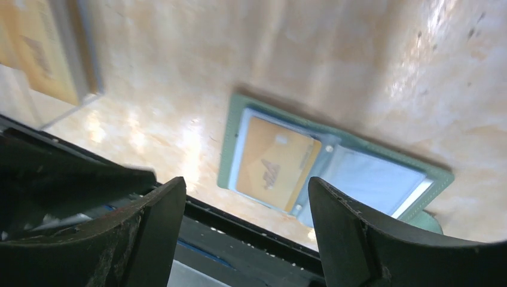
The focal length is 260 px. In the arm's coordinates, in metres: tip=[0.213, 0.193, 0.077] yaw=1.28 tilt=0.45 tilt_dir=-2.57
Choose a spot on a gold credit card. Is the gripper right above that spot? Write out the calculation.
Gold credit card: at (280, 152)
Where the gripper would land: (273, 135)
Gap right in the image ≈ 0.006 m
Gap up in the image ≈ -0.015 m
Image right, in the arm's axes = (cos(yaw), sin(yaw)) = (cos(1.28), sin(1.28)) = (0.287, 0.958)
Image up, in the arm's axes = (-sin(yaw), cos(yaw)) = (-0.958, 0.287)
Move = gap right × image right + gap up × image up = 0.006 × (0.287, 0.958) + (-0.015) × (-0.958, 0.287) = (0.016, 0.001) m
Target = tip + move = (0.213, 0.193) + (0.016, 0.001) = (0.229, 0.194) m
Length of the move = √(0.016² + 0.001²) = 0.016 m
Lined up (within 0.02 m)? 0.016 < 0.02, so yes
